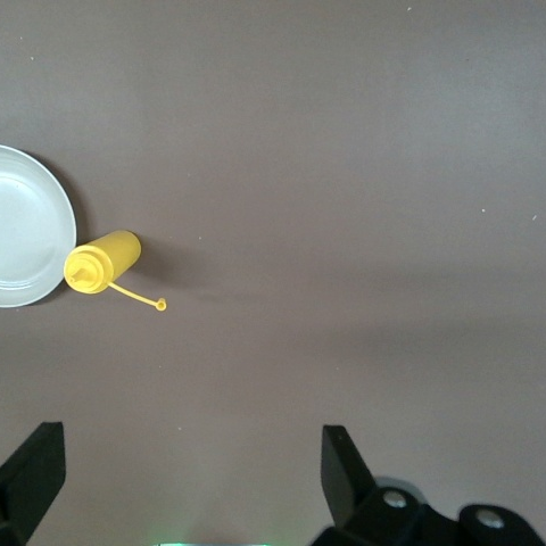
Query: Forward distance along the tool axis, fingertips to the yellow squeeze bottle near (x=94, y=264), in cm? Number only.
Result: 24.2
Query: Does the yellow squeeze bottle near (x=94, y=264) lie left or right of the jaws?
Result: left
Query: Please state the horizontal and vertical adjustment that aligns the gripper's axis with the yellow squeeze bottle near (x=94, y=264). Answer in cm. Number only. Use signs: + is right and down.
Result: [-10.5, -4.2]
